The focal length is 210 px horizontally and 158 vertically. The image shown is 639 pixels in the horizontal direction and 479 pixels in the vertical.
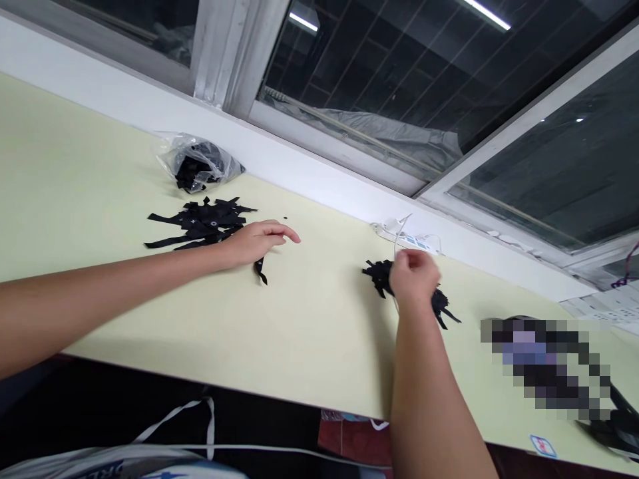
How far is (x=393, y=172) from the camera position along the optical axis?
726 mm

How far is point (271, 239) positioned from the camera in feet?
0.980

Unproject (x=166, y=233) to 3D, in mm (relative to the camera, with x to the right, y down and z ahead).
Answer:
(-239, -12, 316)

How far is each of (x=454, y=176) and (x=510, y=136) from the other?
15.8 centimetres

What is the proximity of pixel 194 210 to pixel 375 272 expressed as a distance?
41.9 cm

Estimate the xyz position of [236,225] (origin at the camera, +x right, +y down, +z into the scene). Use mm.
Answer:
(-161, -37, 400)

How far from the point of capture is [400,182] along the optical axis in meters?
0.730

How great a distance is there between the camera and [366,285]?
0.451 m

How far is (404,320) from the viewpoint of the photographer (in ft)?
1.057

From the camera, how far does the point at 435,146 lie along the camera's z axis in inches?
31.47

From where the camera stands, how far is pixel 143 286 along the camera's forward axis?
0.665 ft

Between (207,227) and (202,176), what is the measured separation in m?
0.143

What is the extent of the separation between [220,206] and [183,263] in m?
0.238

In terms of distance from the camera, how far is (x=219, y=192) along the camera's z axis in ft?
1.516

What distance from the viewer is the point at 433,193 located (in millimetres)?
731

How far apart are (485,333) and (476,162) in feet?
1.963

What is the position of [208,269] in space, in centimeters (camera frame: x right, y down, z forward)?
(-13.4, 4.9, 24.9)

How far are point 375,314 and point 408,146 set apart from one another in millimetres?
834
